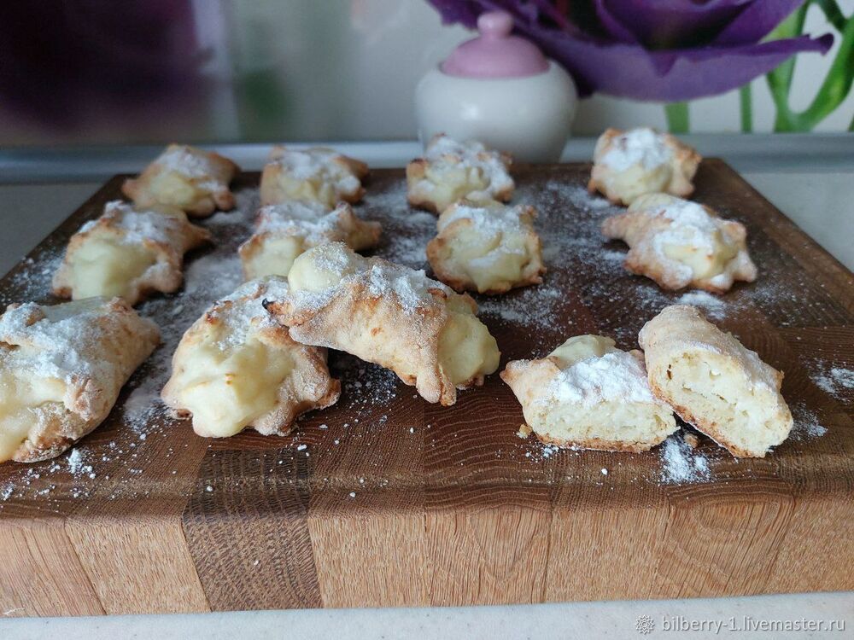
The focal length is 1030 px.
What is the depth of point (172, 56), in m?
0.658
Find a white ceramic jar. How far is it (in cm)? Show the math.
Pixel: (499, 95)
Edges: (425, 74), (574, 115)
Size in the image = sqrt((574 - 425)^2 + (115 - 74)^2) = 155 px
True size ≈ 9.2 cm
Depth = focal length * true size / size in the image = 1030 * 9.2 / 155 = 61.1 cm
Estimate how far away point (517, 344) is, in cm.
45.7
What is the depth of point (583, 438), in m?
0.400
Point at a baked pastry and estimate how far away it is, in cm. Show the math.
Pixel: (388, 319)
Edges: (289, 276), (497, 367)
Size in the image = sqrt((497 - 289)^2 + (367 - 276)^2) = 227 px
True size ≈ 9.0 cm
Depth = focal length * true size / size in the image = 1030 * 9.0 / 227 = 40.8 cm
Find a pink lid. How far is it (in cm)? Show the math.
Pixel: (495, 52)
Edges: (447, 56), (540, 50)
Size in the image = sqrt((540 - 447)^2 + (56 - 50)^2) = 93 px
True size ≈ 5.5 cm
Depth = focal length * true size / size in the image = 1030 * 5.5 / 93 = 60.9 cm
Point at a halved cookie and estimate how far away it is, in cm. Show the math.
Pixel: (590, 397)
Edges: (503, 371), (675, 422)
Size in the image = sqrt((675 - 503)^2 + (422 - 371)^2) = 179 px
True size ≈ 7.0 cm
Depth = focal length * true size / size in the image = 1030 * 7.0 / 179 = 40.3 cm
